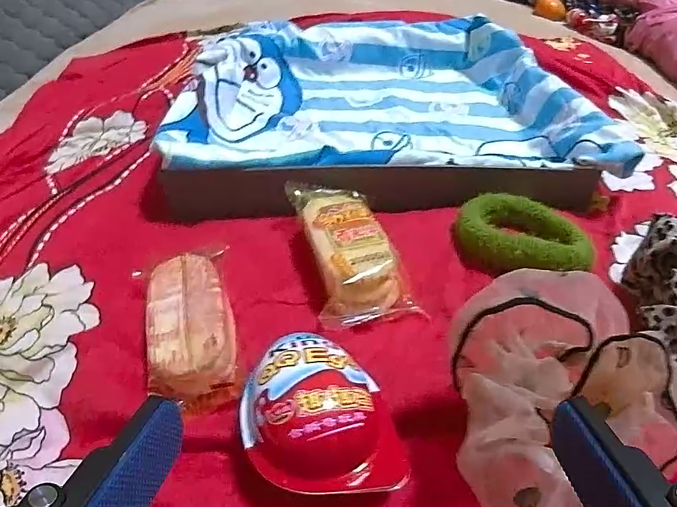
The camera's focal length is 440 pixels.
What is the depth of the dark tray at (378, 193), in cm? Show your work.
Physical size ≈ 3.0 cm
Edge pixels: (378, 166), (379, 212)
Apparent size = √((379 - 378)² + (212 - 166)²) = 46 px
Distance from the camera = focal length · physical size / apparent size = 440 · 3.0 / 46 = 28.7 cm
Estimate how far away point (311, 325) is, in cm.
21.6
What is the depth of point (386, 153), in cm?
27.0
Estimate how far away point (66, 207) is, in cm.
26.7
